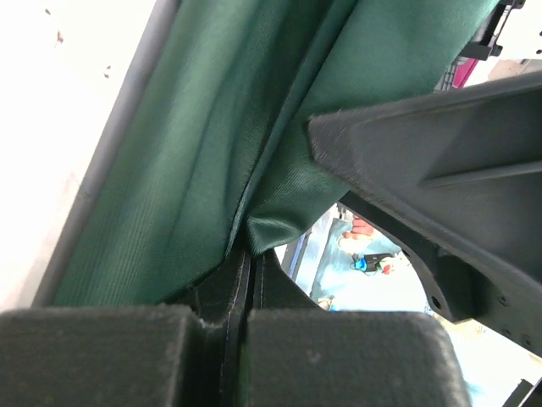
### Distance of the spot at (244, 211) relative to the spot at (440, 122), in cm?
Roughly 6.4 cm.

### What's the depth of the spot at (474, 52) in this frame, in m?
It's 0.373 m away.

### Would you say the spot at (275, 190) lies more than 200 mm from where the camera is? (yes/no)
No.

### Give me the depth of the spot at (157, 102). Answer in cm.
Depth: 6.4 cm.

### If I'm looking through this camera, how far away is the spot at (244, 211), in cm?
11.1 cm, roughly.

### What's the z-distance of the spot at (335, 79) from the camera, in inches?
About 3.7 in from the camera.

